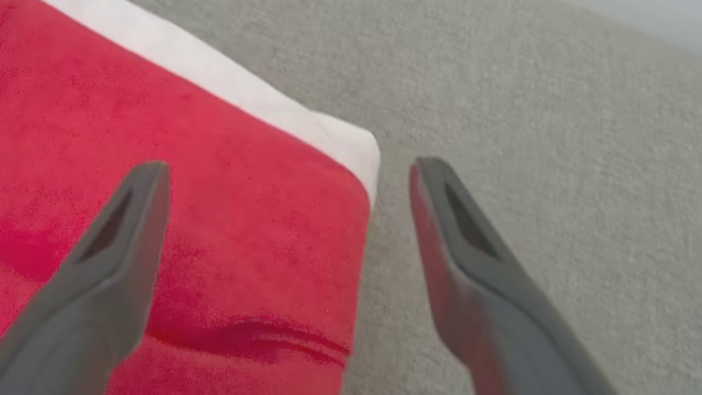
### For point column 557, row 385 and point column 679, row 316, whose distance to the camera is larger?
The more distant is point column 679, row 316.

### camera to point column 656, row 177 distance pls
Looks like 24.7 cm.

### Tell me how far into the scene point column 687, row 329 sits, measured from the camera.
Roughly 21.2 cm.

### is point column 377, row 101 further away than 30 cm from cam
Answer yes or no.
No.

### How far off is point column 635, row 132 from whoever took this picture?
Point column 635, row 132 sits about 25.9 cm away.

### how far away is point column 557, row 385 from point column 656, row 177
Looks like 20.2 cm.

### Is the separation between point column 552, row 278 and the camera under 45 cm? Answer yes or no.
Yes.

